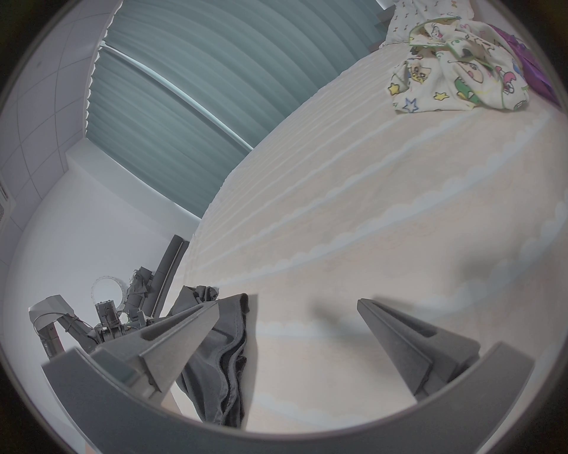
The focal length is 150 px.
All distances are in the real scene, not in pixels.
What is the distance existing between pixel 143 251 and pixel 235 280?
2334 mm

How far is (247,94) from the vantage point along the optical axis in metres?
1.050

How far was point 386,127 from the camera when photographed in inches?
6.81

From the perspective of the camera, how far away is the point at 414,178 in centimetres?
11.4

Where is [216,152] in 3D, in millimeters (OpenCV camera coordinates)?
(-734, -832, 1505)

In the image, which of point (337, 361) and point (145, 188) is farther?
point (145, 188)

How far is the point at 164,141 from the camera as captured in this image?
1.358m

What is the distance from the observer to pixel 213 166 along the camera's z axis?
1648 mm

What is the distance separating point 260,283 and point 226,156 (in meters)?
1.711

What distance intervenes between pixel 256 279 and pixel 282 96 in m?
1.463

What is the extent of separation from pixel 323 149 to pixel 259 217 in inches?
7.47

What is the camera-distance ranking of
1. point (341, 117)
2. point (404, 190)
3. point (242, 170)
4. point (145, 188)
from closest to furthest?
point (404, 190) < point (341, 117) < point (242, 170) < point (145, 188)

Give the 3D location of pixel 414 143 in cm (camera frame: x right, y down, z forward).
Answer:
(14.9, -9.6, 12.8)

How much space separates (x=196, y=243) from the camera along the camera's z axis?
733 mm

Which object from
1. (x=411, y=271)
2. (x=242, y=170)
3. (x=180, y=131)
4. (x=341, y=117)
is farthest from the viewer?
(x=180, y=131)

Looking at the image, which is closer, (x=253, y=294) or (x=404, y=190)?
(x=404, y=190)

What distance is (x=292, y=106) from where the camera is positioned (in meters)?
1.122

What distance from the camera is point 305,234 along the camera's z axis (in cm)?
18.9

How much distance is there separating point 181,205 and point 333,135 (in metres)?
2.591

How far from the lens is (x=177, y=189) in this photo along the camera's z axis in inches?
76.16

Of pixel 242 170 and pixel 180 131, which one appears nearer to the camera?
pixel 242 170

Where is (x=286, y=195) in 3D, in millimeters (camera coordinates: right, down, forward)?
(5, -60, 282)

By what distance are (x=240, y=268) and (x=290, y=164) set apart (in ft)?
0.870
